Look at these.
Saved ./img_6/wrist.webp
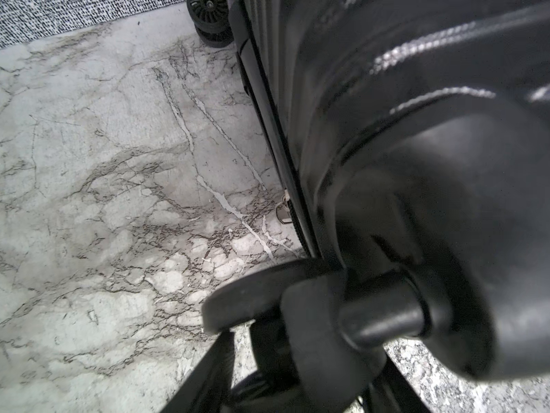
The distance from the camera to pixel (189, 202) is 26.8 cm.
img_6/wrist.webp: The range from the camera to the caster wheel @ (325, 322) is 5.7 cm.
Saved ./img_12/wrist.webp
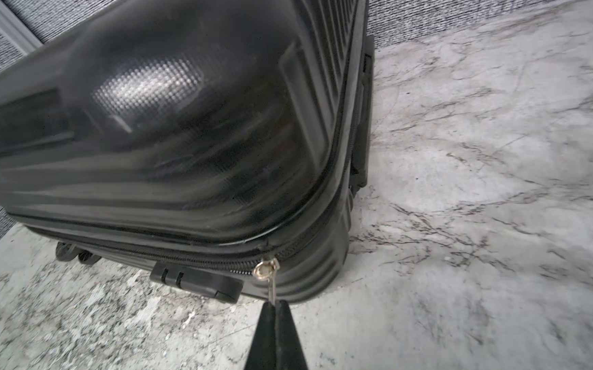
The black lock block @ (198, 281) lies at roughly 12.7 cm from the camera.
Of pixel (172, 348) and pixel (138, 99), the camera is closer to pixel (138, 99).
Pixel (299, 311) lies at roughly 21.2 cm from the camera.
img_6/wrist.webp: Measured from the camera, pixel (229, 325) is 7.6 cm away.
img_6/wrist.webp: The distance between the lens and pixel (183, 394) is 6.3 cm.
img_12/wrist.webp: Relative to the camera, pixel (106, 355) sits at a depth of 23.7 cm.
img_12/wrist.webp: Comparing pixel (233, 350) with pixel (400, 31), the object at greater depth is pixel (400, 31).
